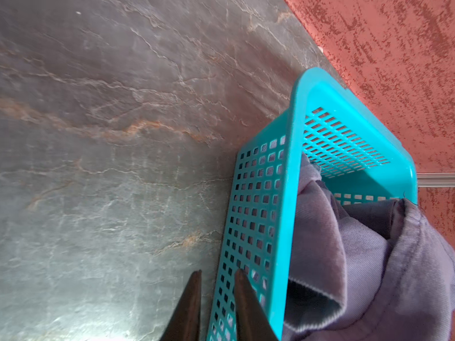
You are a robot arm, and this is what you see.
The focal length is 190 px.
Query: Gripper needs to face the cloth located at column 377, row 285. What's the shift across and up/down? (in cm)
Result: Move 14.4cm to the right and 7.8cm down to align with the cloth.
Query: vertical distance from gripper axis to the teal perforated basket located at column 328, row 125 (tool frame)? (in cm)
Result: 3.8cm up.
Query: Am I to the right of the teal perforated basket, meaning I should slide left?
Result: no
Query: What is the depth gap between the gripper fingertips and the cloth, along the approach direction only? (in cm)
Result: 4.9cm along the approach axis.
Query: Tool tip moves 8.6cm along its heading. Still short of the teal perforated basket afterwards?
Result: yes
